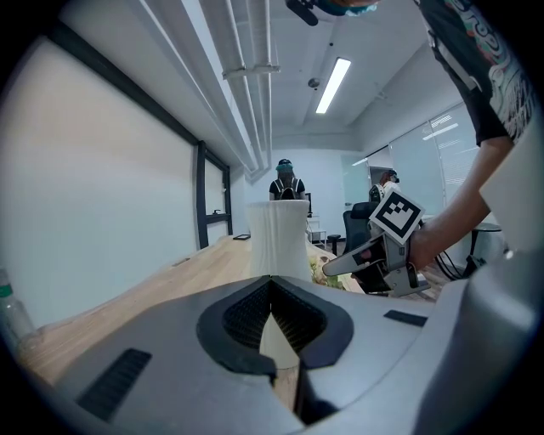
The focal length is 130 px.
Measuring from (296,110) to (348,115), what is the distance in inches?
60.03

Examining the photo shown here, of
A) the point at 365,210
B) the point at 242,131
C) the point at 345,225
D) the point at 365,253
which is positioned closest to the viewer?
the point at 365,253

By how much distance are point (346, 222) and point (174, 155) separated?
6.260 feet

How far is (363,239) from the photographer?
1.168m

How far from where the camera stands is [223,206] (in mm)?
2116

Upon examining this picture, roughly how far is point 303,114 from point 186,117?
3038 millimetres

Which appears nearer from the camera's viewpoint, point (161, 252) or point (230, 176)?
point (161, 252)

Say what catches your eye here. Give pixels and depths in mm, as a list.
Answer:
- vase (278, 238): 130 mm

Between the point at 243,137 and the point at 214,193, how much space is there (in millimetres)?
938

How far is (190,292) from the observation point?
315mm

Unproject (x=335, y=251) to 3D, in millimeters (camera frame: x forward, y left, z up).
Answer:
(1109, -606, -342)

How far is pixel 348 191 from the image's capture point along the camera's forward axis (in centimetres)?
322.9

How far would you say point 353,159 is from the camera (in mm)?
3177

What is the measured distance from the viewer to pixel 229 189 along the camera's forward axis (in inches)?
87.83

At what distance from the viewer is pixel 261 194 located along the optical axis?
3.256 meters

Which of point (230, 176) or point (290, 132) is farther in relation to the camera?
point (290, 132)

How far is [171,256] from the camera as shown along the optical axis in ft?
2.923

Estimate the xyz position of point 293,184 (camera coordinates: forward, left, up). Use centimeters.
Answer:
(138.9, -25.2, 34.5)
